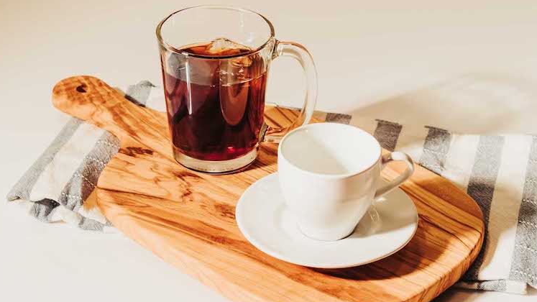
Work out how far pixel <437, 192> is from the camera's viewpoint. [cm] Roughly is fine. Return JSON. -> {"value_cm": 88}
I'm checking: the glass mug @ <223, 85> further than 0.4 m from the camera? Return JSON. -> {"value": true}
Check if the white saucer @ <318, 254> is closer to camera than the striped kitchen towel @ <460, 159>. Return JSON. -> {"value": true}
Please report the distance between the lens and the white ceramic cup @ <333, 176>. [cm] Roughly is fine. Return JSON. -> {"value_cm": 77}
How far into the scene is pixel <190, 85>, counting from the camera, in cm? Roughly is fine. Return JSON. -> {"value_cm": 87}
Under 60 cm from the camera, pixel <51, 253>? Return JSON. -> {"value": false}
